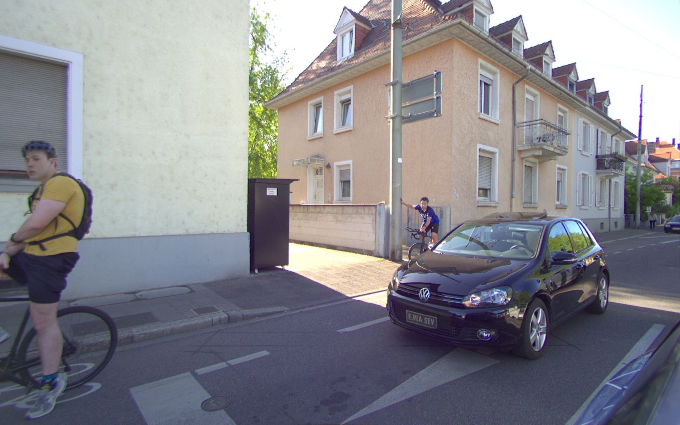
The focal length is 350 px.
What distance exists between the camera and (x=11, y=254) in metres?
2.69

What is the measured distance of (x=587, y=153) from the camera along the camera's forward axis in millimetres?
21742

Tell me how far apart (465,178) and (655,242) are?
12.4m

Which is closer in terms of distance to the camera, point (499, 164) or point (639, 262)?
point (639, 262)

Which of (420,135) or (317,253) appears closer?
(317,253)

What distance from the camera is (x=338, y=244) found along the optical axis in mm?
11460

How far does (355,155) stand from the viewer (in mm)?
15781

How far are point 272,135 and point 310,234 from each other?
19313 millimetres

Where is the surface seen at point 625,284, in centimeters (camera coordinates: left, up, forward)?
(-603, -152, 731)

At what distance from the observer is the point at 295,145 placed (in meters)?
19.6

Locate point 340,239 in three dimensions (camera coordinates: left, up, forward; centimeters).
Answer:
(-17, -96, 1133)

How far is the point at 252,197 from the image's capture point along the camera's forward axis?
754 centimetres

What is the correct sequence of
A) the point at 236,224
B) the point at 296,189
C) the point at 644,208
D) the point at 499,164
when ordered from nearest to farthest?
1. the point at 236,224
2. the point at 499,164
3. the point at 296,189
4. the point at 644,208

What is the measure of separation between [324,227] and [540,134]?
10120 millimetres

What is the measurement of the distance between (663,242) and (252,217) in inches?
802

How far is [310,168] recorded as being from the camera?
18592 mm

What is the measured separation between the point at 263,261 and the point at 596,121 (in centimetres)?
2463

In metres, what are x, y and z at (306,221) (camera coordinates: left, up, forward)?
(1.07, -0.47, 12.85)

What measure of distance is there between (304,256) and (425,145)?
6.32 m

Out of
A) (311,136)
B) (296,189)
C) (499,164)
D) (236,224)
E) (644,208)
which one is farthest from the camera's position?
(644,208)

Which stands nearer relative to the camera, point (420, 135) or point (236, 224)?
point (236, 224)

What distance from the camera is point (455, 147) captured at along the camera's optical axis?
1221 centimetres

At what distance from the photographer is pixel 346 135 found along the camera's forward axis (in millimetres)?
16231
